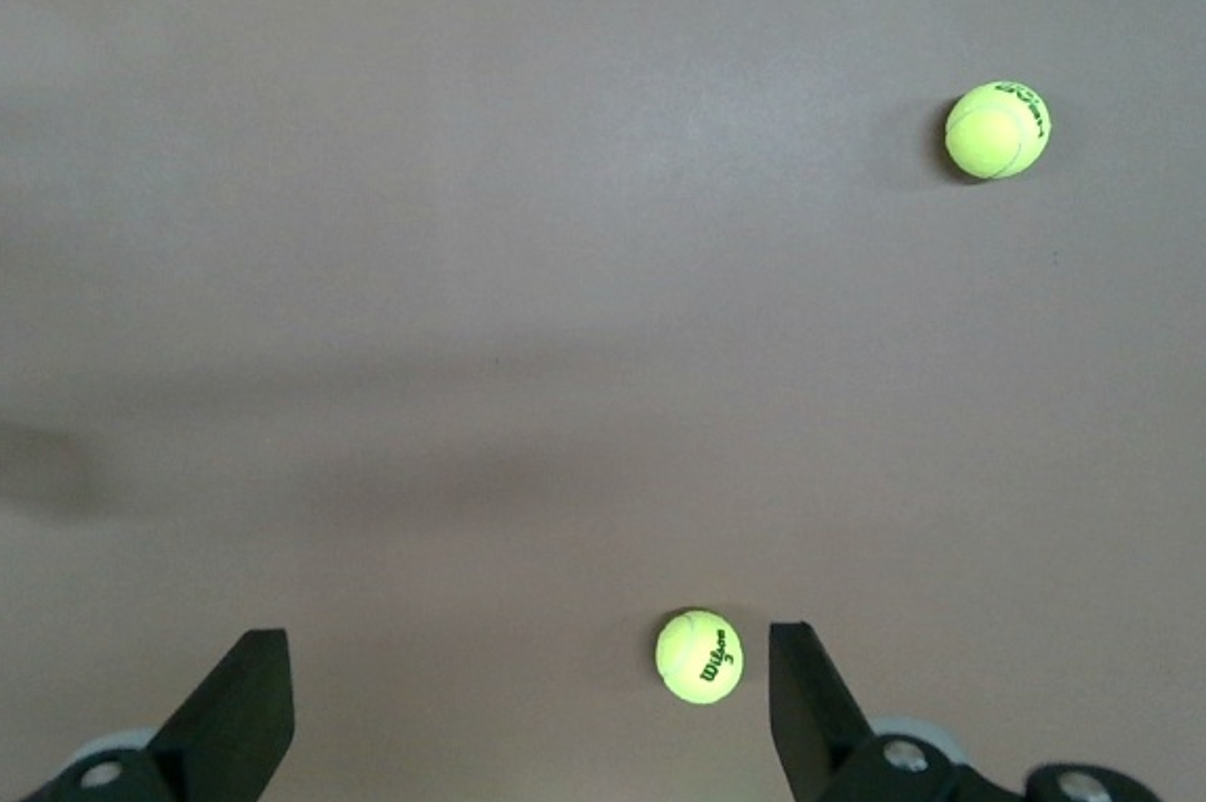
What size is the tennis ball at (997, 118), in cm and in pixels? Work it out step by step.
Physical size ≈ 6.5 cm
Endpoints: (997, 82), (997, 177)
Size in pixels = 177 − 82 = 95 px
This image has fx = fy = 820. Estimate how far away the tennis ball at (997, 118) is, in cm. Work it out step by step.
Depth = focal length × physical size / size in pixels = 820 × 6.5 / 95 = 56.1 cm
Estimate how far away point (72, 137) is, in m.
0.633
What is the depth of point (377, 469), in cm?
66.7
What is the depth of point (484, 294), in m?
0.642
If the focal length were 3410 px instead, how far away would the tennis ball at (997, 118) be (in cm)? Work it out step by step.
Depth = focal length × physical size / size in pixels = 3410 × 6.5 / 95 = 233.3 cm
